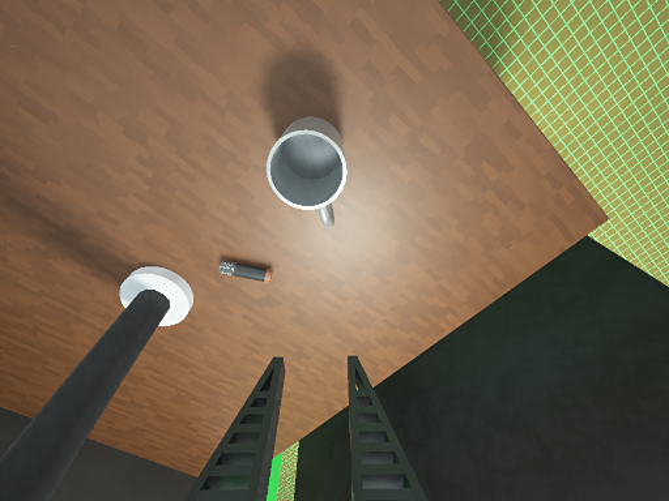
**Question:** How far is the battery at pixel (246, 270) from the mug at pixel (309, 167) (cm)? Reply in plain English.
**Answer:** The actual distance between the battery at pixel (246, 270) and the mug at pixel (309, 167) is close to 15.5cm.

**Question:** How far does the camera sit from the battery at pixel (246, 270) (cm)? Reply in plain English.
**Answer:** Relative to the camera, the battery at pixel (246, 270) sits at a depth of 40.3cm.

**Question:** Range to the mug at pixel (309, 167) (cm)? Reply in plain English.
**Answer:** The estimated depth of the mug at pixel (309, 167) from the camera is 35.0cm.

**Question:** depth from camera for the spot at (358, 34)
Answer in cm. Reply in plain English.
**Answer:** The distance between the lens and the spot at (358, 34) is 29.3cm.

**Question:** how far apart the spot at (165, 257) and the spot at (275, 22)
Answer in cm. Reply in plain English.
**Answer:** Straight-line distance, the spot at (165, 257) to the spot at (275, 22): 30.2cm.

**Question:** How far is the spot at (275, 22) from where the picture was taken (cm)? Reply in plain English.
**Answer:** The camera's distance to the spot at (275, 22) comes out to 28.8cm.

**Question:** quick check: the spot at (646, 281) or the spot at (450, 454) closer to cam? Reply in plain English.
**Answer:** Comparing how far the spot at (646, 281) and the spot at (450, 454) are from the camera, the nearer is the spot at (646, 281).

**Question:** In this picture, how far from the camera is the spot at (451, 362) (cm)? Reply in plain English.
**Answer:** The spot at (451, 362) sits 68.5cm from the camera.

